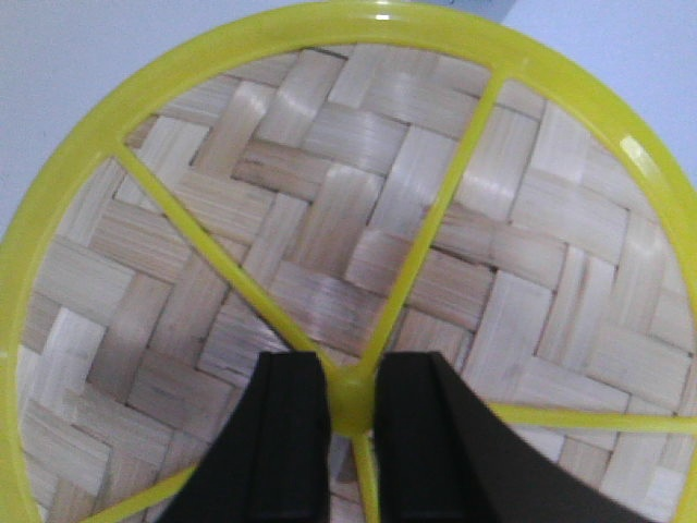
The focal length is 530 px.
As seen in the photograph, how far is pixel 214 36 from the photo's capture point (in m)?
0.159

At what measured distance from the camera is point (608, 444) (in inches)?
5.16

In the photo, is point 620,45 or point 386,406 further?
point 620,45

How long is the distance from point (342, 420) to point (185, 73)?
0.109 metres

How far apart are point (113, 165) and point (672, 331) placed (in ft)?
0.521

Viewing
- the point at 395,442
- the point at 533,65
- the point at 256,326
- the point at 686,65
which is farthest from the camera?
the point at 686,65

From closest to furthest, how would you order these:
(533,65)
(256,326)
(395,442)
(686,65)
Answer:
(395,442) < (256,326) < (533,65) < (686,65)

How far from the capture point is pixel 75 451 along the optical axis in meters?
0.139

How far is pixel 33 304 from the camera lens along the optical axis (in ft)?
0.496

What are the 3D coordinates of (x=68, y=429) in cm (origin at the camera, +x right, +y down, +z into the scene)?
(-7.2, 4.7, 14.1)

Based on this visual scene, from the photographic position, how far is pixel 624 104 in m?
0.152

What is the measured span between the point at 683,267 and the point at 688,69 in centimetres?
30.5

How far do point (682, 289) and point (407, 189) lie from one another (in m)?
0.077

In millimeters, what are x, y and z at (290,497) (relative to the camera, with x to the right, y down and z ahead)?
(-8, 35, 76)

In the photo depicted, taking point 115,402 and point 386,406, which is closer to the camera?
point 386,406

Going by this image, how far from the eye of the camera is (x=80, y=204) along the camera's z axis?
15.5cm

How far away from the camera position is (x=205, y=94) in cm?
16.1

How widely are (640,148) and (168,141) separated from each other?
0.441 ft

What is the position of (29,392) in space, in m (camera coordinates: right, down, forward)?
(-0.085, 0.039, 0.146)

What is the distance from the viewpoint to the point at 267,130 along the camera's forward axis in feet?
0.507

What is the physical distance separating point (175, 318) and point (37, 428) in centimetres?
4.8

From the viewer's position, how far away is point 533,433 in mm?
130

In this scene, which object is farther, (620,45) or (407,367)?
(620,45)
